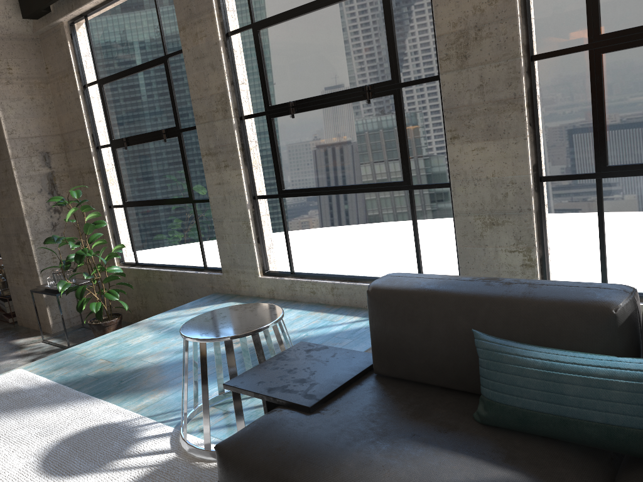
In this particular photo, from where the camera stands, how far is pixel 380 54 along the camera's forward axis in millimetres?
3421

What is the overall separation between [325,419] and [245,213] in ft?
9.77

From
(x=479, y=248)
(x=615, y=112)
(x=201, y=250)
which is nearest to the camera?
(x=615, y=112)

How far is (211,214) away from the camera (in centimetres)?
472

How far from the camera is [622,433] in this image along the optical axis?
123 cm

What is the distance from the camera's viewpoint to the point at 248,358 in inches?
107

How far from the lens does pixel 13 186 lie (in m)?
5.81

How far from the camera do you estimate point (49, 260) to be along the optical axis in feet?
19.7

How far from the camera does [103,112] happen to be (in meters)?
5.57

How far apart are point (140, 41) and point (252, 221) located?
197 centimetres

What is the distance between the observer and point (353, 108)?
3.64 meters

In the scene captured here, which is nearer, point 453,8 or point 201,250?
point 453,8

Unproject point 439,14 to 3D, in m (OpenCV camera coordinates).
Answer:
(0.65, -1.24, 3.05)

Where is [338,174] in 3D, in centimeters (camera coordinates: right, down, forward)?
(11, -46, 385)

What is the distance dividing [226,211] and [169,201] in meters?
0.86

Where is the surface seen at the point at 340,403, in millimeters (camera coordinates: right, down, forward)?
(57, 505, 1726)

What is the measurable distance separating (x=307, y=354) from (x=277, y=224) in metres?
2.31

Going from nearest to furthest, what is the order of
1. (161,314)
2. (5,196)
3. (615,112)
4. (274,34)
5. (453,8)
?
(615,112)
(453,8)
(274,34)
(161,314)
(5,196)

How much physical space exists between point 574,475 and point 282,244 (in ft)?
10.7

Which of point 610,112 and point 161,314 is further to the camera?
point 161,314

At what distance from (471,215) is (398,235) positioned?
0.58 metres

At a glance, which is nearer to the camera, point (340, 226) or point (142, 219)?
point (340, 226)

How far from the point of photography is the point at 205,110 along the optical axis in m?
4.47
